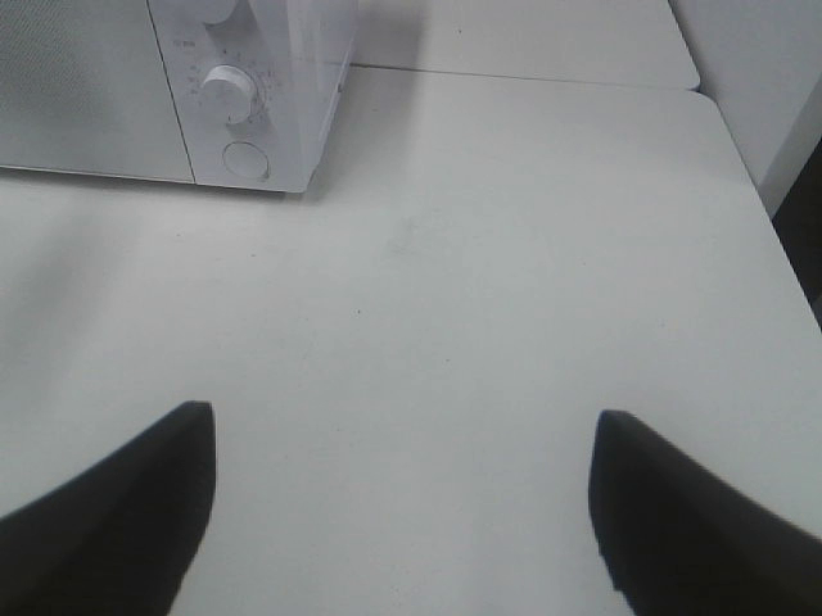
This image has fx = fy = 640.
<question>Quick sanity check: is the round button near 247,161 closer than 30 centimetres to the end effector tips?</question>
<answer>no</answer>
